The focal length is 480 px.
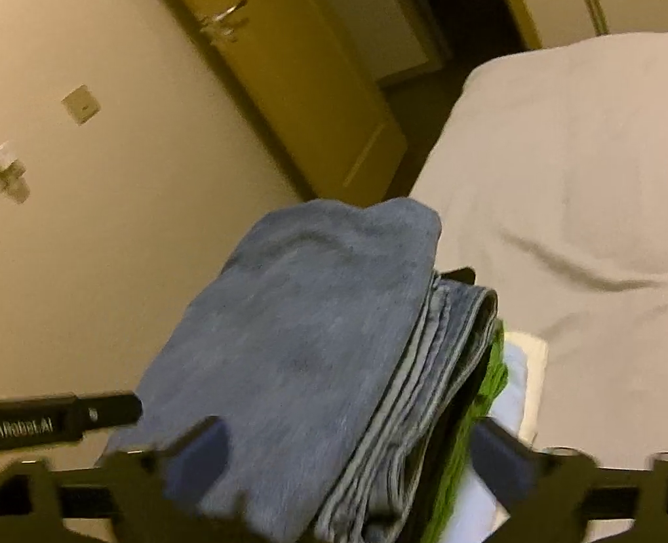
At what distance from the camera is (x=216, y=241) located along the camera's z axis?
1.625 m

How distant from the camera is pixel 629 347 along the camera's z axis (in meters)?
0.409

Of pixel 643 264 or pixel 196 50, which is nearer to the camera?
pixel 643 264

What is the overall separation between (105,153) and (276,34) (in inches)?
31.91

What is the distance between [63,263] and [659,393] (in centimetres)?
131.5

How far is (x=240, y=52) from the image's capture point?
1576 mm

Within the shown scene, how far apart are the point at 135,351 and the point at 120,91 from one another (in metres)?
0.791

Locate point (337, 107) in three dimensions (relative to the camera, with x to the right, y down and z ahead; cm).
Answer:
(1.5, -67.7, 196.1)

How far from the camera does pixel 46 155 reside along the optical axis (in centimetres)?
115.5

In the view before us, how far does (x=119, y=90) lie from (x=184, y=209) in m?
0.443

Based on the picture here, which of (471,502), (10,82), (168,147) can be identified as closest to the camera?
(471,502)

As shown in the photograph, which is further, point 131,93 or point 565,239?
point 131,93

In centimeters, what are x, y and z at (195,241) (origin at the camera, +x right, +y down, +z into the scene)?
(-45.0, -10.4, 156.4)

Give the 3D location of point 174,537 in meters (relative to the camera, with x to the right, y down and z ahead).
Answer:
(-0.024, 0.038, 0.062)

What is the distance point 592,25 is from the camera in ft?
5.256

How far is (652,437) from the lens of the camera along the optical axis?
0.340 meters

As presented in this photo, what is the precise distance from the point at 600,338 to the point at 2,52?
147.1cm

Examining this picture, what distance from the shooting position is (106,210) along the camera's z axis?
4.316 feet

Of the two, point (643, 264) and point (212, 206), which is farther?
point (212, 206)

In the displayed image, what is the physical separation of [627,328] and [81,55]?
1.497m

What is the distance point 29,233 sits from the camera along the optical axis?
43.48 inches

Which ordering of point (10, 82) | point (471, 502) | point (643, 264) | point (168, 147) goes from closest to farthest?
point (471, 502)
point (643, 264)
point (10, 82)
point (168, 147)

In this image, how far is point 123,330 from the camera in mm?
1314
